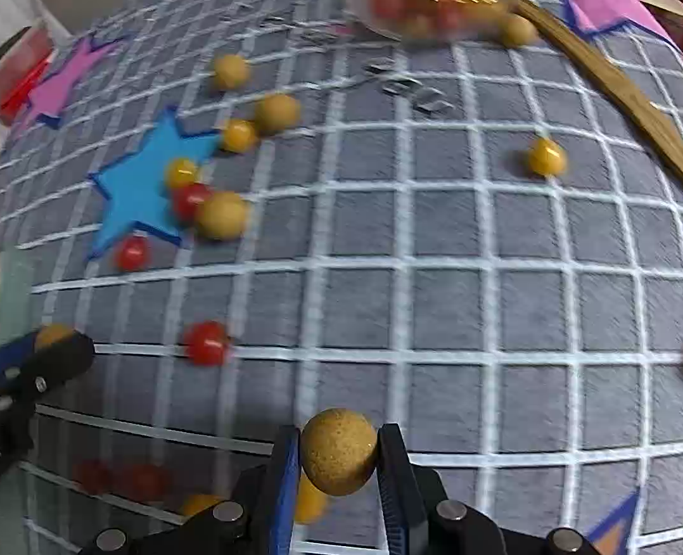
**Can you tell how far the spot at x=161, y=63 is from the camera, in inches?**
Depth: 11.7 in.

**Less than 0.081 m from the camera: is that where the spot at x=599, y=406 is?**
no

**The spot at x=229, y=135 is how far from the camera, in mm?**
Looks like 213 mm.

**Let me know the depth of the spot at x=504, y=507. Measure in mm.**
129 mm.

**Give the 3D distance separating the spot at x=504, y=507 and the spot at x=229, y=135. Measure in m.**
Just about 0.236 m.

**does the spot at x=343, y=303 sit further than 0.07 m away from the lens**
yes

